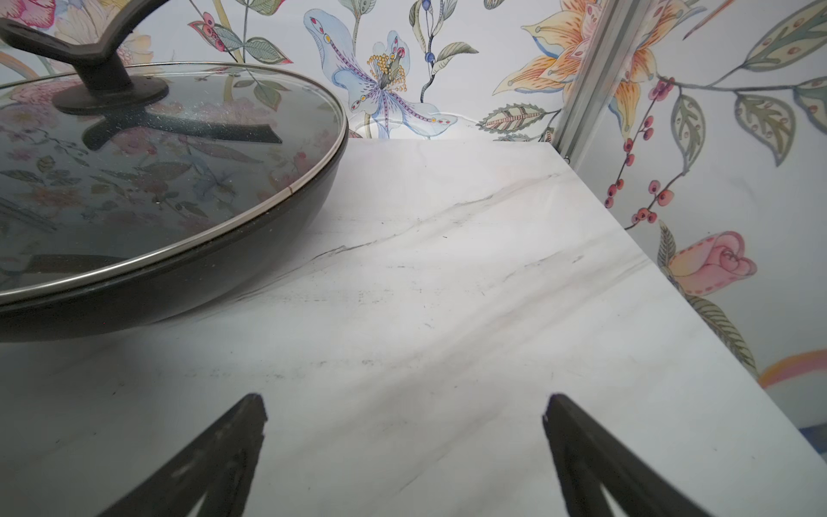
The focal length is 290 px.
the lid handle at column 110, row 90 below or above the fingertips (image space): Above.
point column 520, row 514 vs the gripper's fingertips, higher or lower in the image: Lower.
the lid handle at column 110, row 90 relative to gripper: Left 7 in; up 4 in; forward 5 in.
